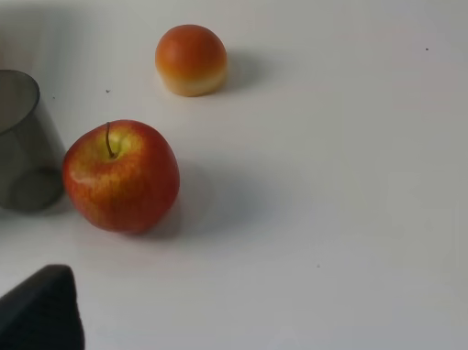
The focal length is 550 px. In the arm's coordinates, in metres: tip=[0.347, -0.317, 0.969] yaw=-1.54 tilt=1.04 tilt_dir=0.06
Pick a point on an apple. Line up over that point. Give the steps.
Apple: at (121, 177)
Spot straight below the gripper: below the image
Gap right in the image ≈ -0.116 m
Gap up in the image ≈ 0.158 m
Image right, in the arm's axes = (cos(yaw), sin(yaw)) = (cos(-1.54), sin(-1.54)) = (0.031, -1.000)
Image up, in the arm's axes = (-sin(yaw), cos(yaw)) = (1.000, 0.031)
Move = gap right * image right + gap up * image up = -0.116 * (0.031, -1.000) + 0.158 * (1.000, 0.031) = (0.154, 0.121) m
Goal = tip + move = (0.347, -0.317) + (0.154, 0.121) = (0.501, -0.196) m
Length of the move = sqrt(0.154^2 + 0.121^2) = 0.196 m
Lined up before moving (within 0.02 m)? 0.196 >= 0.02, so no
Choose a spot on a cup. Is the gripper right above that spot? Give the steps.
Cup: at (14, 154)
Spot straight below the gripper: below the image
Gap right in the image ≈ -0.192 m
Gap up in the image ≈ 0.176 m
Image right, in the arm's axes = (cos(yaw), sin(yaw)) = (cos(-1.54), sin(-1.54)) = (0.031, -1.000)
Image up, in the arm's axes = (-sin(yaw), cos(yaw)) = (1.000, 0.031)
Move = gap right * image right + gap up * image up = -0.192 * (0.031, -1.000) + 0.176 * (1.000, 0.031) = (0.170, 0.197) m
Goal = tip + move = (0.347, -0.317) + (0.170, 0.197) = (0.517, -0.120) m
Length of the move = sqrt(0.170^2 + 0.197^2) = 0.260 m
Lined up (within 0.02 m)? 0.260 >= 0.02, so no
